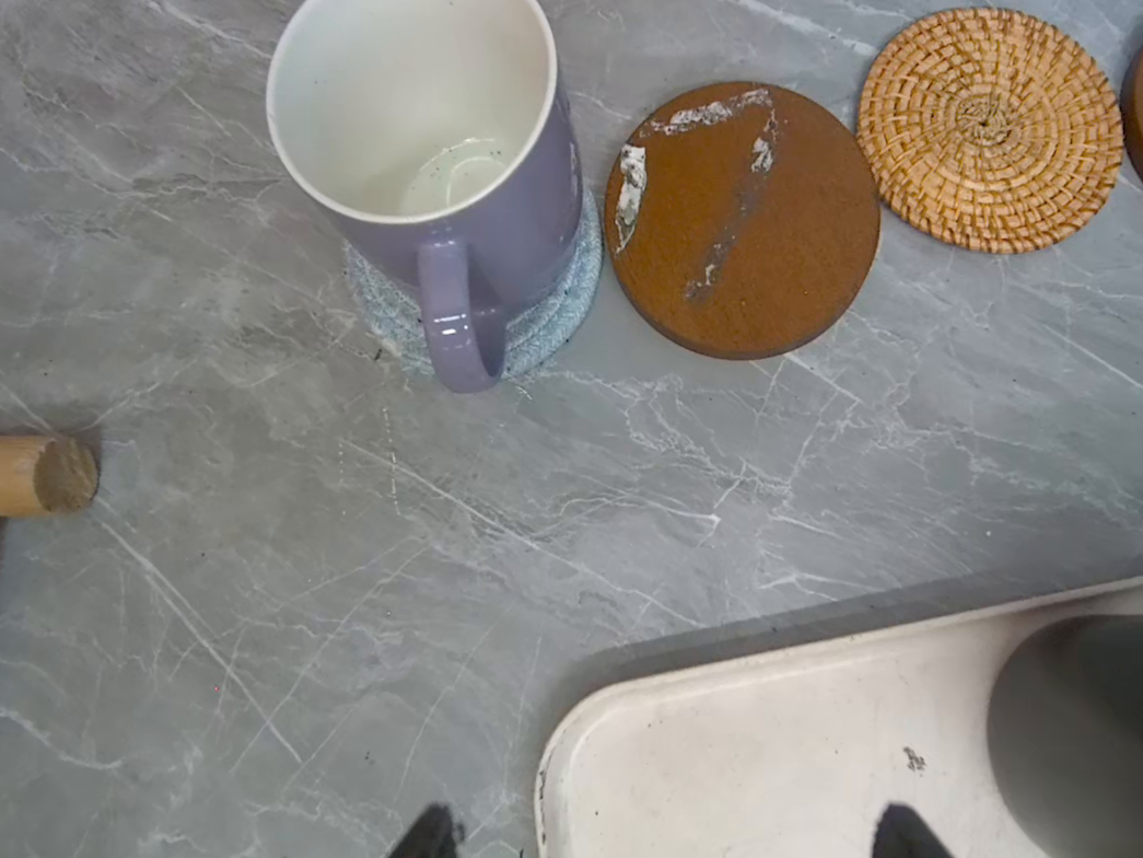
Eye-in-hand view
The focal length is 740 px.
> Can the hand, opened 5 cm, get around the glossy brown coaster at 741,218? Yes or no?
No
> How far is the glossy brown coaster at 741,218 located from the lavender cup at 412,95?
~12.8 cm
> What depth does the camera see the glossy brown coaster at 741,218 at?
~29.0 cm
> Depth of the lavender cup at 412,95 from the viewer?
~26.8 cm
